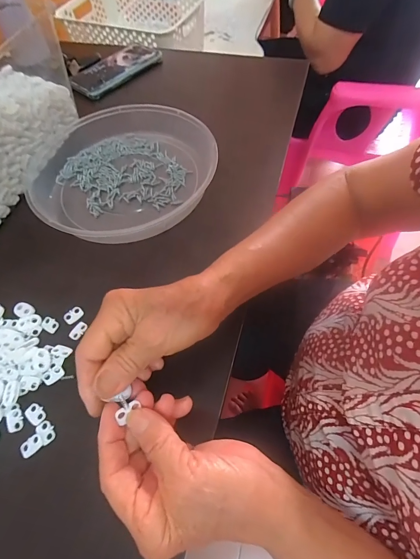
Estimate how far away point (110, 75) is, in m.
0.552
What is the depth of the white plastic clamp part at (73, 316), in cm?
32.2
